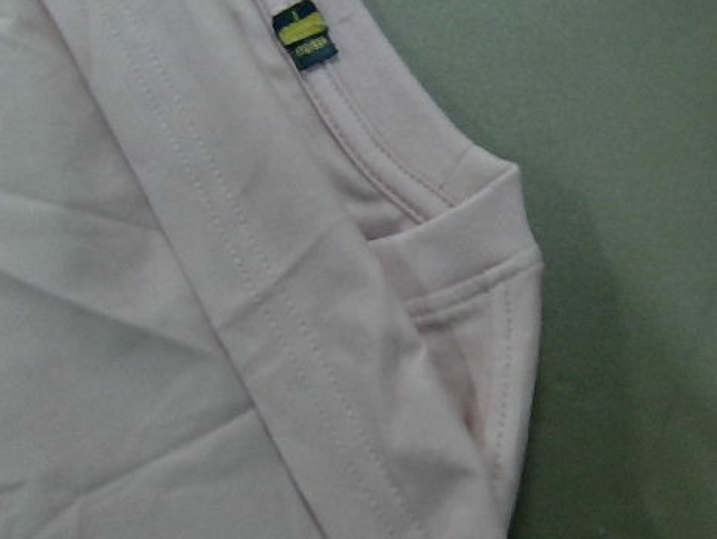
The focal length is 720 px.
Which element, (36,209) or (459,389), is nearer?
(459,389)

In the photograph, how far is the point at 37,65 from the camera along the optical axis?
193 mm

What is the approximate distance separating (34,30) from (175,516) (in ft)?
0.431

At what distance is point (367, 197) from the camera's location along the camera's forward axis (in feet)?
0.579

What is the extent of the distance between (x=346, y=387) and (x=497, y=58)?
8.9 centimetres

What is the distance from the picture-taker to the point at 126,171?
186mm

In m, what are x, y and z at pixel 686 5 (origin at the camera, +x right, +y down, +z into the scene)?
(0.081, -0.065, 0.172)

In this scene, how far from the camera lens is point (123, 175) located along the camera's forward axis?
0.611ft

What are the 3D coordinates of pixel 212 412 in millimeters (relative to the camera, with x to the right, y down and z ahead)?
(-35, 35, 175)

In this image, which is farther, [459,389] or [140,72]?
[140,72]

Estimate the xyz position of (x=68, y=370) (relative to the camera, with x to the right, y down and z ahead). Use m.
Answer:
(-0.071, 0.025, 0.181)

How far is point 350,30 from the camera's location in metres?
0.183

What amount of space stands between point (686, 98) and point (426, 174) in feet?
0.216

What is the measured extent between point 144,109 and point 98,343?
2.37 inches

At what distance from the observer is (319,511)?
165 millimetres

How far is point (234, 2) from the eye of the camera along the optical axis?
0.188m

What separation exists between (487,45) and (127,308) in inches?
4.37

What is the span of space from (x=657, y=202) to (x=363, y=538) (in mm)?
104

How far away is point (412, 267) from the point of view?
172 mm

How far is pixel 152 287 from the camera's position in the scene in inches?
7.12
